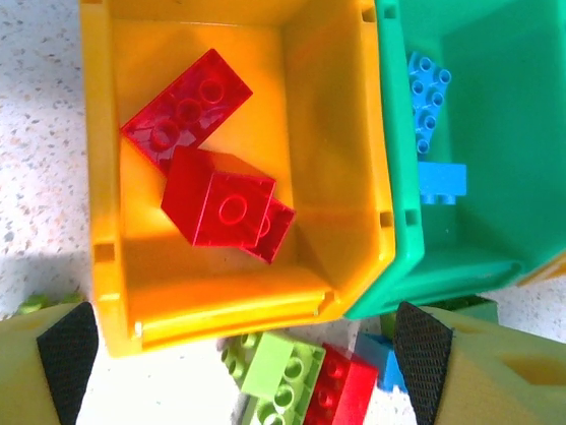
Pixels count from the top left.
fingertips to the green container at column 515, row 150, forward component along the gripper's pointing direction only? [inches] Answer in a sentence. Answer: Along the tool axis, the green container at column 515, row 150 sits beyond the tool tip by 5.8 inches.
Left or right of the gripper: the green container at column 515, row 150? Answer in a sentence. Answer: Measured against the claw, the green container at column 515, row 150 lies right.
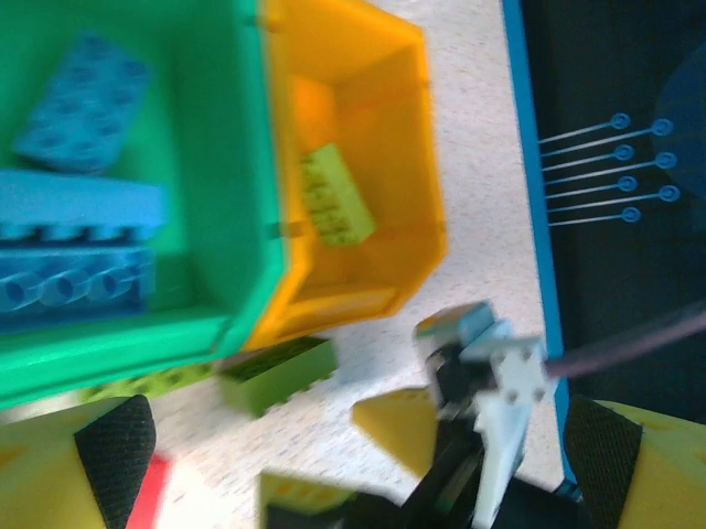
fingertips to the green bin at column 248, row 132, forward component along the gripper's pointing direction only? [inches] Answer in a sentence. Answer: Along the tool axis, the green bin at column 248, row 132 sits beyond the tool tip by 4.5 inches.
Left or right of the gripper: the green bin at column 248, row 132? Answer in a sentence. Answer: Measured against the claw, the green bin at column 248, row 132 lies left.
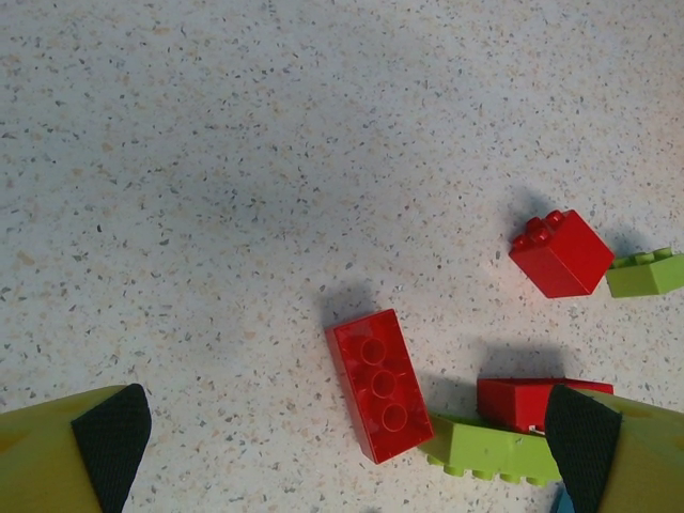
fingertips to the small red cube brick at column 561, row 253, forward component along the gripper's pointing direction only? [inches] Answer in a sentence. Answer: Along the tool axis, the small red cube brick at column 561, row 253 sits beyond the tool tip by 5.4 inches.
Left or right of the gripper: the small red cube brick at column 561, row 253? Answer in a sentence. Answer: Measured against the claw, the small red cube brick at column 561, row 253 lies right.
